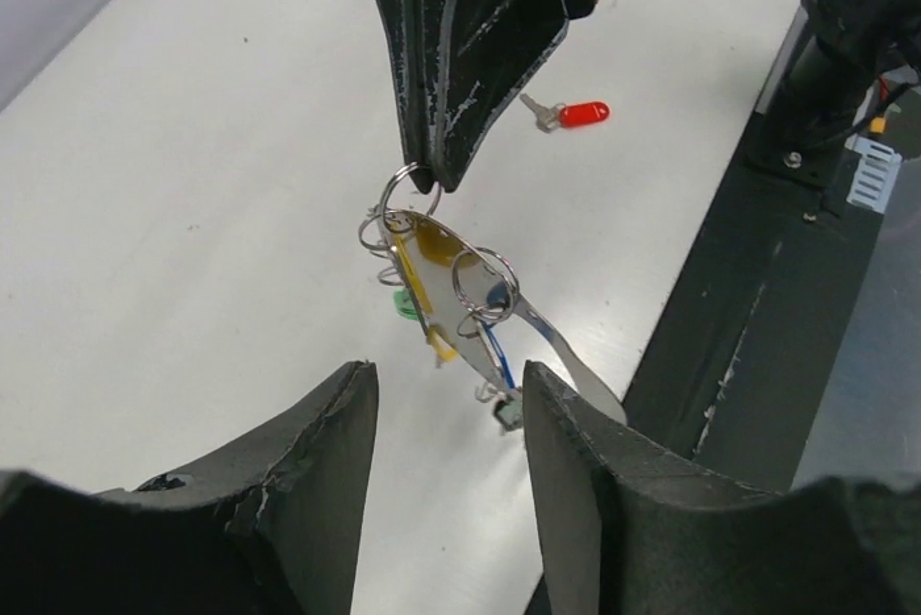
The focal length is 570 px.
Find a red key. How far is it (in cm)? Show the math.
Pixel: (583, 113)
Opposite edges: (560, 117), (608, 110)
Size in pixels = √((608 - 560)² + (117 - 110)²) = 49 px
Real size ≈ 4.5 cm
Depth = focal length × real size / size in pixels = 570 × 4.5 / 49 = 52.3 cm
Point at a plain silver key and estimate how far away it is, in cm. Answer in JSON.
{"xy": [545, 113], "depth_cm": 52.8}
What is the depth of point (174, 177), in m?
0.549
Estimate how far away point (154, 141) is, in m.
0.569
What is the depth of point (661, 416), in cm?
42.6
